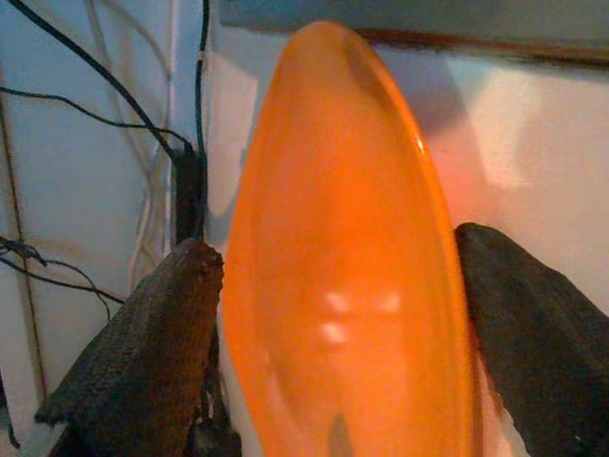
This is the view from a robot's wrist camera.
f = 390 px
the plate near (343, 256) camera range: 165 mm
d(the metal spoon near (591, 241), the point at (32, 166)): not in this picture
